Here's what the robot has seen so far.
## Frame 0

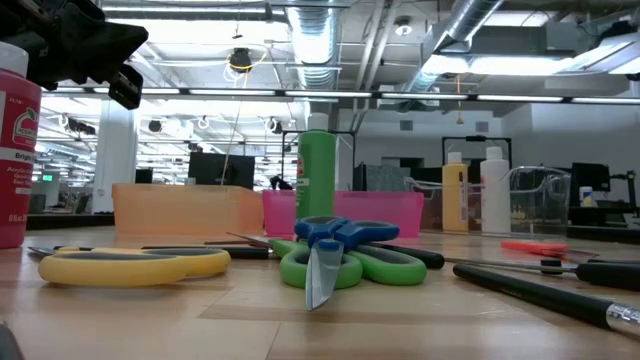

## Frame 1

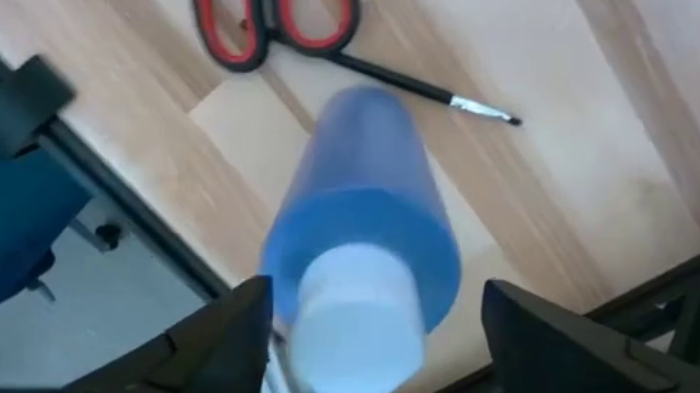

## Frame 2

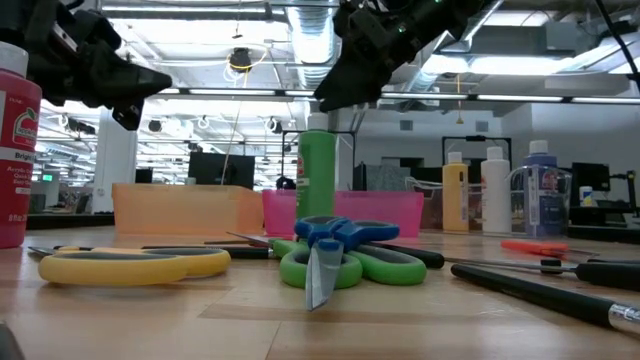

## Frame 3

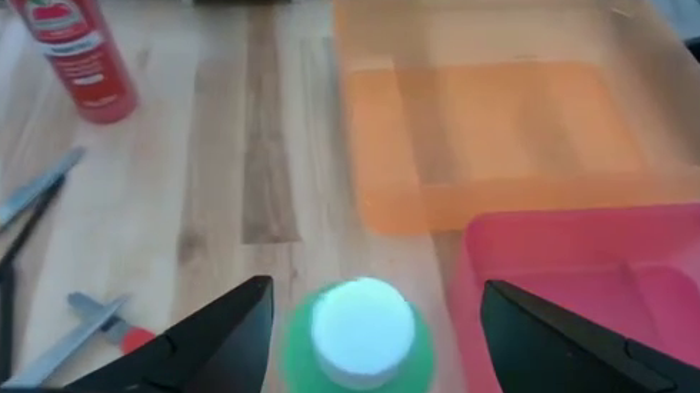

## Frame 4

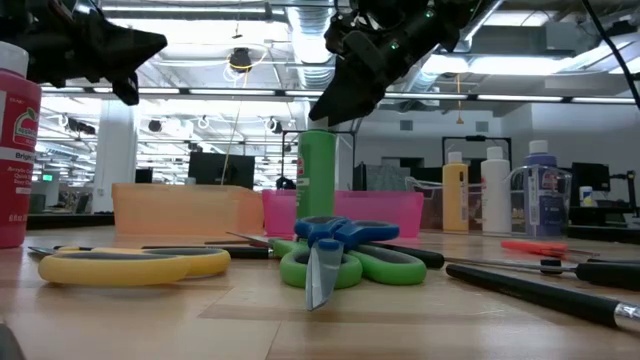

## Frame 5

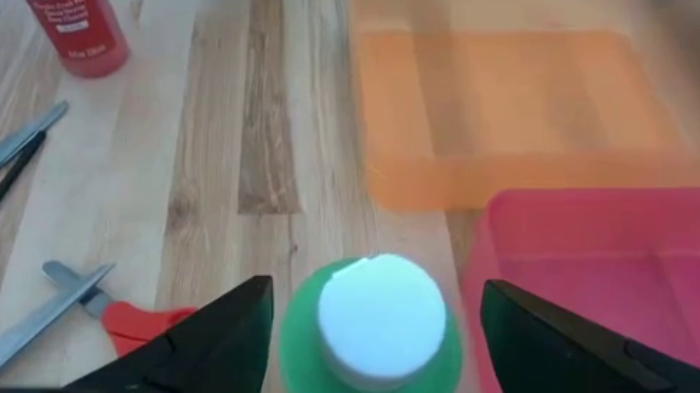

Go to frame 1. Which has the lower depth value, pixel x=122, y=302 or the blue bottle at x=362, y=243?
the blue bottle at x=362, y=243
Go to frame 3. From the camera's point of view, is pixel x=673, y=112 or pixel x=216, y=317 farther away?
The more distant is pixel x=673, y=112.
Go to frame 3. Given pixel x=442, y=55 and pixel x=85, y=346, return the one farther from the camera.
Pixel x=442, y=55 is farther.
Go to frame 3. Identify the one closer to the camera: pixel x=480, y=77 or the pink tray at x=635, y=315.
Closer: the pink tray at x=635, y=315
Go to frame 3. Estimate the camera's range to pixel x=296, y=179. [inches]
The depth is 13.7 inches.
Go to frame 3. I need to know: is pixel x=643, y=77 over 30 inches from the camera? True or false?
False
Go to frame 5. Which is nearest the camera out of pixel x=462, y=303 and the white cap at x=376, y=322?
The white cap at x=376, y=322 is closer to the camera.
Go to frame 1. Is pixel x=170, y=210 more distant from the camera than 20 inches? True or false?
False
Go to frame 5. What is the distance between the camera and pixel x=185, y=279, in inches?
I'd say 10.4 inches.
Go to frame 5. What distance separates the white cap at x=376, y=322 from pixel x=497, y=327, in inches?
About 1.0 inches, straight-line.
